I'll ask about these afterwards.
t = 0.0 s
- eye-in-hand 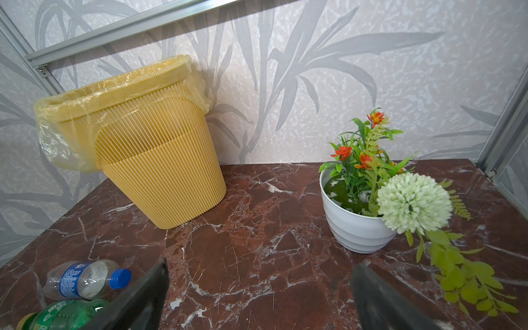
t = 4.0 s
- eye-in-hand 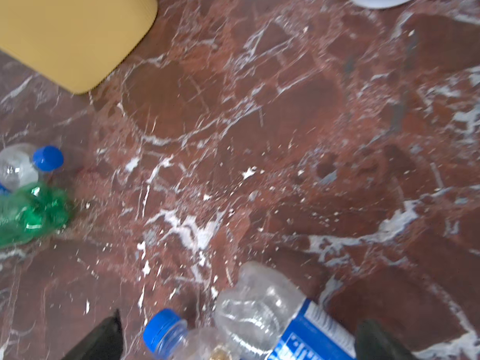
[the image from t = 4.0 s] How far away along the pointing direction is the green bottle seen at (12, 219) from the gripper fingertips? ~19.0 cm
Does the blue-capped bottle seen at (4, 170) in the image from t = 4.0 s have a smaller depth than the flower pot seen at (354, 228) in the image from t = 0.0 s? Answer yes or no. No
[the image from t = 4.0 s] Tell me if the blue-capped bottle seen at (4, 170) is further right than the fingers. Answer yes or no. No
